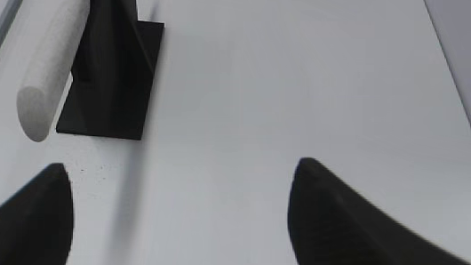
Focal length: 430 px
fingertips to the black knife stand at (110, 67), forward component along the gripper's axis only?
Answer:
25.4 cm.
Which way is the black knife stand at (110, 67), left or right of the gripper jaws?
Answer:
Looks like left.
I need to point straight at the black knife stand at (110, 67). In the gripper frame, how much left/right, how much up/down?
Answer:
Shift 5.8 cm to the left and 5.2 cm down.
